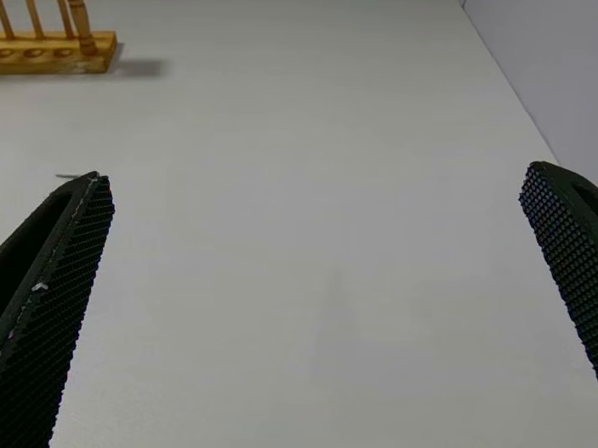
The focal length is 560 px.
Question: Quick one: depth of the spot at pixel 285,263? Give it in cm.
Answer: Around 37.0 centimeters.

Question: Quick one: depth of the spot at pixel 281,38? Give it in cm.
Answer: Around 64.4 centimeters.

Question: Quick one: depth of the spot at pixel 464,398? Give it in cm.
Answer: Around 30.7 centimeters.

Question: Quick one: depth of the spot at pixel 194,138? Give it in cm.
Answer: Around 47.7 centimeters.

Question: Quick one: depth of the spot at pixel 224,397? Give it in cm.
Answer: Around 27.7 centimeters.

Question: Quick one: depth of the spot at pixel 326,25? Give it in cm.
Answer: Around 68.2 centimeters.

